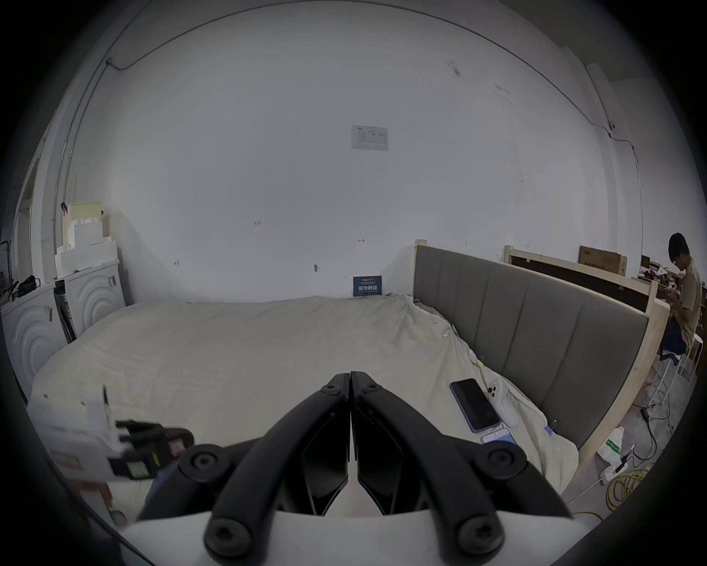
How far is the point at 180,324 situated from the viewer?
77.6 centimetres

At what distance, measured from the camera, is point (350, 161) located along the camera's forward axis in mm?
1093

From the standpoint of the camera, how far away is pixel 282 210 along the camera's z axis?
111.9 cm

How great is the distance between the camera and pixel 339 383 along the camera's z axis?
0.306 ft

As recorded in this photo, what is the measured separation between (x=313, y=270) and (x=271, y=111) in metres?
1.056

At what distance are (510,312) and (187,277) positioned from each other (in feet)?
5.541

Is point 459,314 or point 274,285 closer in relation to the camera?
point 459,314

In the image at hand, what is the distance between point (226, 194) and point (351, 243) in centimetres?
83.2

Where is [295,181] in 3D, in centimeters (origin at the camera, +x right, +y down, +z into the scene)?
(-33.9, -59.1, 108.5)

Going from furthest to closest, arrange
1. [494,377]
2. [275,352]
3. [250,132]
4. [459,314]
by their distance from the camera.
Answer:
[250,132]
[459,314]
[275,352]
[494,377]

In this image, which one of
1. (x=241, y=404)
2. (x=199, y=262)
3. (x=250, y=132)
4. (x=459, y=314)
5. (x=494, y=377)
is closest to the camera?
(x=241, y=404)

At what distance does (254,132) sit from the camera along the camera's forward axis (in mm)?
961

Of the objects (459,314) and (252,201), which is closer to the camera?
(459,314)

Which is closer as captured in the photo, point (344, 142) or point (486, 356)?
point (486, 356)

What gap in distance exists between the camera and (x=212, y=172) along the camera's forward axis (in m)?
0.985

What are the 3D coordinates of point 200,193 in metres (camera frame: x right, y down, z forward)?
(-0.964, -0.568, 1.006)

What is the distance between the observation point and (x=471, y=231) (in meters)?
1.289

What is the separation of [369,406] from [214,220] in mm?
1388

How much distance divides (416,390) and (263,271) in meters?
1.058

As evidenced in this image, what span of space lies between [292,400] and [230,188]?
47.10 inches

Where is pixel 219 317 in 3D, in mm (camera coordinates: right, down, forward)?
(-669, 170, 896)

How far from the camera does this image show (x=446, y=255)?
840 millimetres

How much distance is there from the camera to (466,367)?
0.529 meters
